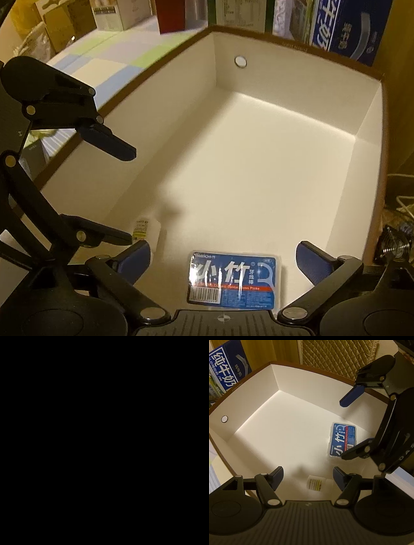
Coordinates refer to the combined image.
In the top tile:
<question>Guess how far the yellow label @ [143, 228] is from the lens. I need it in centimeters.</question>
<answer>It's roughly 23.0 cm from the lens.</answer>
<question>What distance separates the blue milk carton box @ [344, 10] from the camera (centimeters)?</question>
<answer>The camera is 26.2 cm from the blue milk carton box @ [344, 10].</answer>
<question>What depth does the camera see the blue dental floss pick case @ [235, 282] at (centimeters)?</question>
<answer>Roughly 18.8 cm from the viewpoint.</answer>
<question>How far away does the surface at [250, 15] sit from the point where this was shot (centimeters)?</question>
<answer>That's 38.7 cm.</answer>
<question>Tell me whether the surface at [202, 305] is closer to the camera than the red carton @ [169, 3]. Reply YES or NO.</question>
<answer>YES</answer>
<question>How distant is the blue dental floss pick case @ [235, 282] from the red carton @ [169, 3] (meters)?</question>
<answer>About 0.602 m.</answer>
